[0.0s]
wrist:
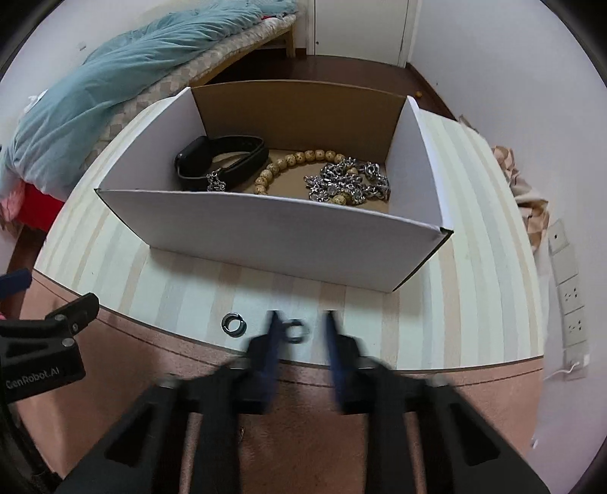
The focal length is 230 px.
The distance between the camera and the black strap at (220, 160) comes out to 190mm.
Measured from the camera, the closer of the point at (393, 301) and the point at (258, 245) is the point at (258, 245).
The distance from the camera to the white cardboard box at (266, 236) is 103mm.
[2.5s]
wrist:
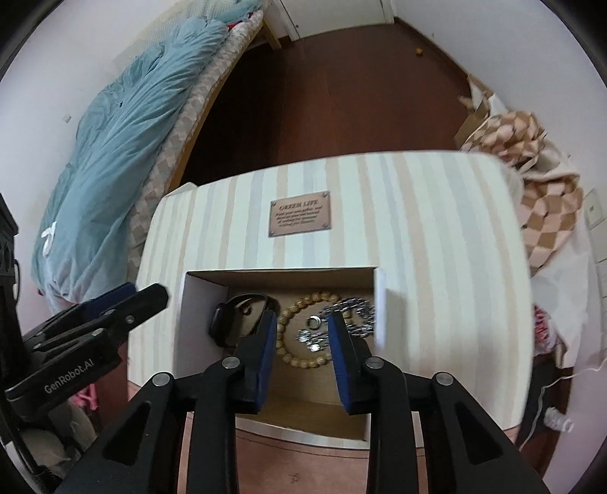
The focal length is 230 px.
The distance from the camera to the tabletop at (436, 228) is 205mm.
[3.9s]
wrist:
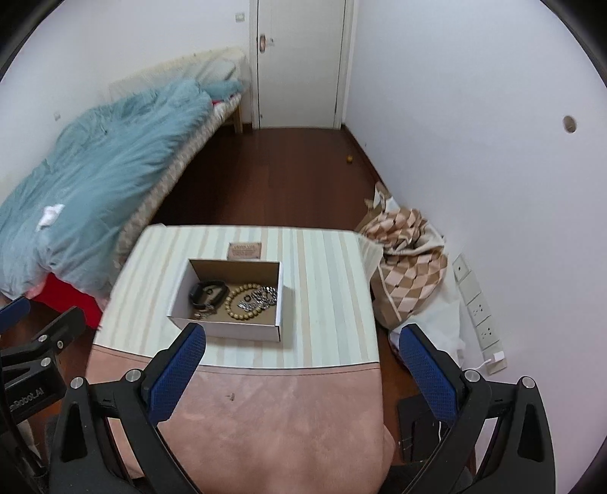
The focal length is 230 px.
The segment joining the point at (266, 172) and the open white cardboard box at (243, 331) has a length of 1412mm.
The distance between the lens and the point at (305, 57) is 1577mm.
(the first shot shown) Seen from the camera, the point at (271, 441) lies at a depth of 98mm.
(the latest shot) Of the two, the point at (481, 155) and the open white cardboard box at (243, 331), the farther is the point at (481, 155).
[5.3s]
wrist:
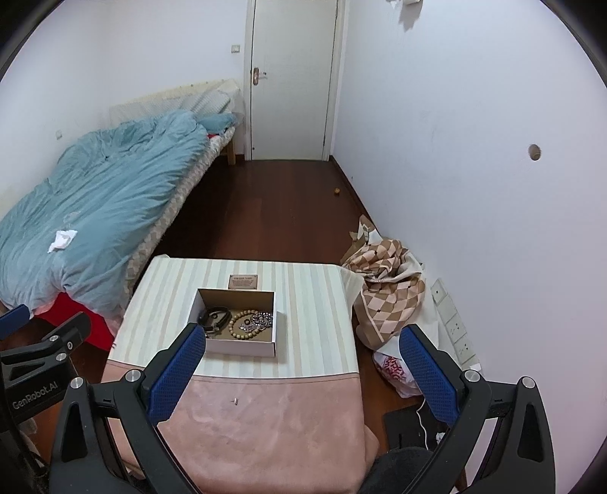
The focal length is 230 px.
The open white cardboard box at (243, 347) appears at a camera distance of 412mm.
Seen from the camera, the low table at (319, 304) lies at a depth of 553mm.
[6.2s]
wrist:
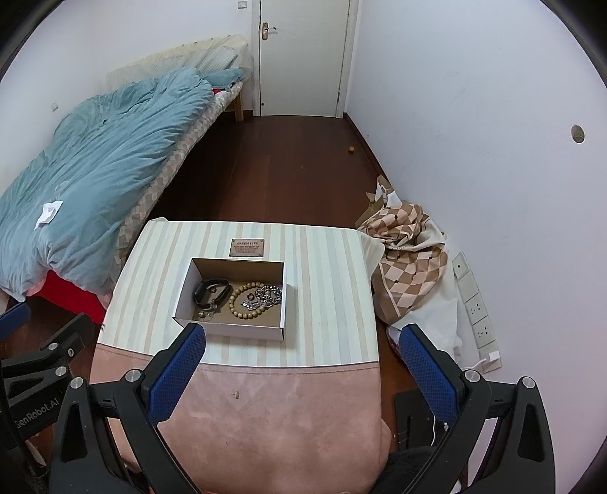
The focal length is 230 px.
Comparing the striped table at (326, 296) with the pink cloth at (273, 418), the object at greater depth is the striped table.
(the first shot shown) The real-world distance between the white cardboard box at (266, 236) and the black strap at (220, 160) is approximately 130mm.
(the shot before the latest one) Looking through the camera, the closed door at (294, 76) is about 1766mm away.
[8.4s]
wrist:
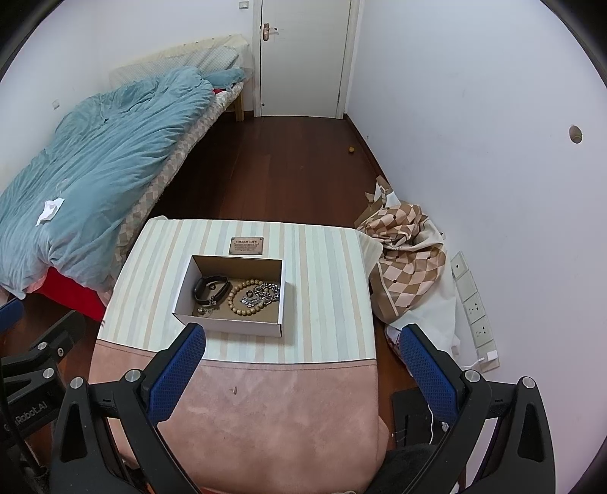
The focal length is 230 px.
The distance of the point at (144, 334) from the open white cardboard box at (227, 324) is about 194mm.
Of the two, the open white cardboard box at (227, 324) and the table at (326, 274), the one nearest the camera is the open white cardboard box.
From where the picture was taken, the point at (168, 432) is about 264mm away.
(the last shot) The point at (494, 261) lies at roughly 545mm from the camera.
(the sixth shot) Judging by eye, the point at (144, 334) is 364mm from the camera.
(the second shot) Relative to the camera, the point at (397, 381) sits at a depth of 63mm.
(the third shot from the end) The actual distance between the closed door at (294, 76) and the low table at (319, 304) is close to 2227mm.
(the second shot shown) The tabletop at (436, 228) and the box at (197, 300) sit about 250mm from each other.
